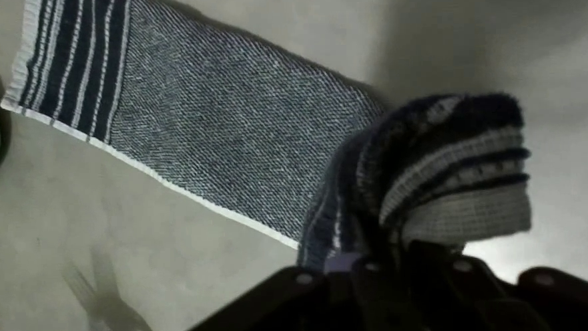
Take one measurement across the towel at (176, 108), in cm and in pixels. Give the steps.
Actual size ≈ 15.0 cm
Opposite edges: (147, 172), (215, 27)
Size in the image = √((215 − 147)² + (172 − 27)²) = 160 px
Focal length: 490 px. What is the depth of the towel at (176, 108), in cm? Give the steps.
Distance = focal length × actual size / size in the image = 490 × 15.0 / 160 = 45.9 cm
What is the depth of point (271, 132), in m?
0.416
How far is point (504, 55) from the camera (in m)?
0.361
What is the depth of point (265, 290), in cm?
11.6
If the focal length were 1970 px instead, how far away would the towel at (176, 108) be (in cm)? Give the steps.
Distance = focal length × actual size / size in the image = 1970 × 15.0 / 160 = 184.7 cm
